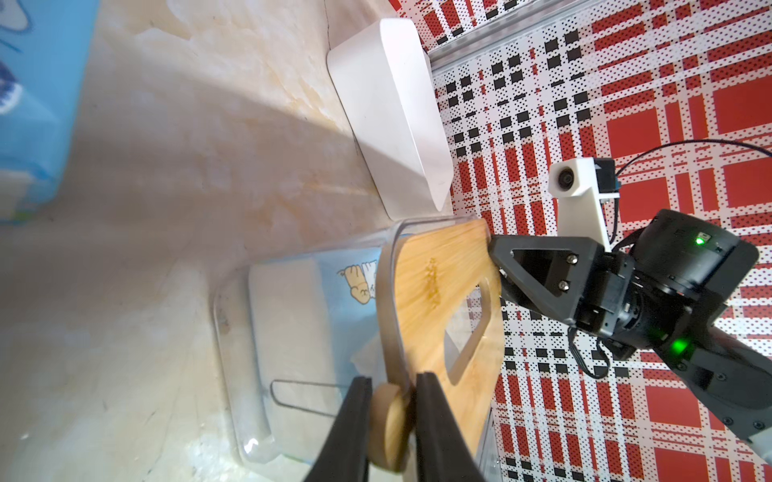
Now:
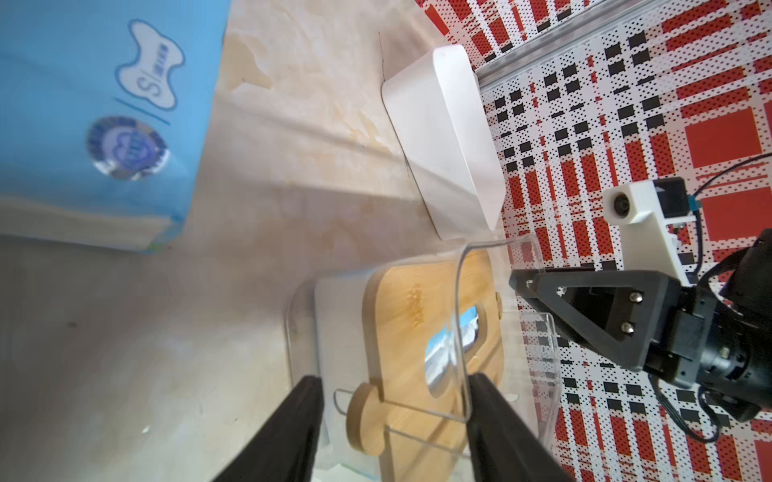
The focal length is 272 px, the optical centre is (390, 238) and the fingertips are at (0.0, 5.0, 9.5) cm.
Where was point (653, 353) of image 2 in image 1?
[582, 309]
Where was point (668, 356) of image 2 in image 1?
[594, 312]
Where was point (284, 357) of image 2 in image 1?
[213, 345]
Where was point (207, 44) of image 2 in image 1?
out of view
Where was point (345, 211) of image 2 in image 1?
[286, 186]
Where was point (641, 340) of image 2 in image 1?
[574, 296]
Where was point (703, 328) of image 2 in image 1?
[623, 287]
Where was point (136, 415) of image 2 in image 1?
[11, 419]
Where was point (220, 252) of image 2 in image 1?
[123, 226]
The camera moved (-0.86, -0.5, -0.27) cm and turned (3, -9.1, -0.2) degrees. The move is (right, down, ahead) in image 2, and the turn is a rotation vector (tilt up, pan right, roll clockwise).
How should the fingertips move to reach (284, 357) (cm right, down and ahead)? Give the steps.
In image 1: (213, 345)
Lens distortion: small
Corrected for the turn = (213, 345) rotated by (-3, 9.1, 0.2) degrees = (266, 351)
Disparity in x = 266 − 284 = -18 px
Pixels from centre = 266 − 390 = -124 px
Depth = (focal length × move right − pixels from centre × move ahead) ÷ disparity = (272 × (-0.86) − (-124) × (-0.27)) ÷ (-18) = (-233.92 − 33.48) ÷ (-18) = -267.4 ÷ (-18) = 14.9 cm
Right of the camera ≈ -5.8 cm
Down from the camera ≈ 6.1 cm
From the fingertips = (right, down, depth) − fingertips = (-5.8, 6.1, 14.9) − (0.0, 5.0, 9.5) = (-5.8, 1.1, 5.4) cm
Would the fingertips close on that exact spot? no
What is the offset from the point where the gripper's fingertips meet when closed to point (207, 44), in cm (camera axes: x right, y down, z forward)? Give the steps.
In image 1: out of view, so can't triangulate
Depth ≈ 9.0 cm
Right of the camera ≈ -6.1 cm
Down from the camera ≈ -6.1 cm
From the fingertips = (right, down, depth) − fingertips = (-6.1, -6.1, 9.0) − (0.0, 5.0, 9.5) = (-6.1, -11.1, -0.5) cm
Would the fingertips close on that exact spot? no
